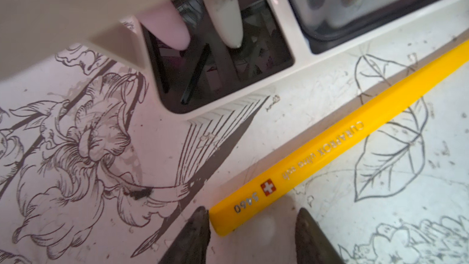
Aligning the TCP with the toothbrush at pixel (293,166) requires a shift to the right.
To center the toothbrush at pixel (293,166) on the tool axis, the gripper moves 1.8 cm to the right and 2.2 cm up.
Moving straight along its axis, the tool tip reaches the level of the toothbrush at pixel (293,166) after 0.8 cm.
